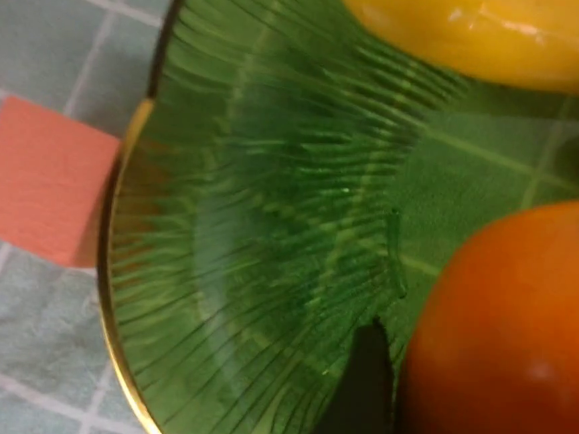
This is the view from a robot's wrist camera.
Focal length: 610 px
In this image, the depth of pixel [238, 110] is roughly 19 cm.
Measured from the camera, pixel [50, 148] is 16 cm away.
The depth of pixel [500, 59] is 14 cm.
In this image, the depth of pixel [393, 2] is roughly 14 cm.
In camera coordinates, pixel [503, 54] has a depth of 14 cm.
